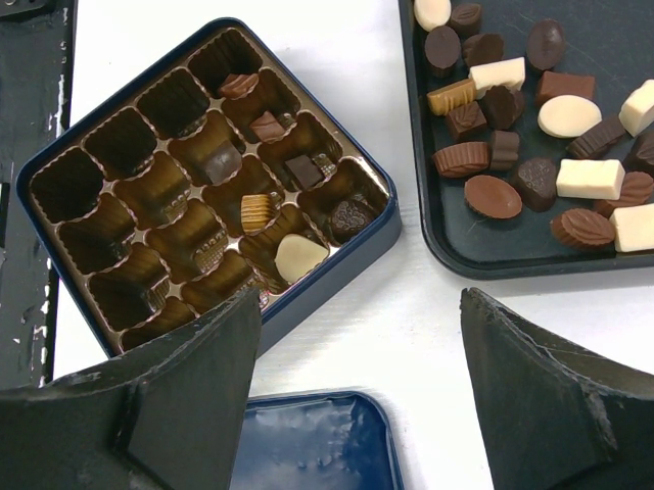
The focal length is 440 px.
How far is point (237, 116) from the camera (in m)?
0.299
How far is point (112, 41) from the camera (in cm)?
37.2
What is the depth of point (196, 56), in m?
0.295
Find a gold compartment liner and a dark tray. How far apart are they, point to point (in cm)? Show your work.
Gold compartment liner: pixel (129, 315), depth ≈ 27.4 cm
Dark tray: pixel (316, 439), depth ≈ 26.8 cm
Offset in the image plane ≈ 13.9 cm
Depth offset = 27.4 - 26.8 = 0.6 cm
Distance = √(offset in the image plane² + depth offset²) = √(13.9² + 0.6²) = 13.9 cm
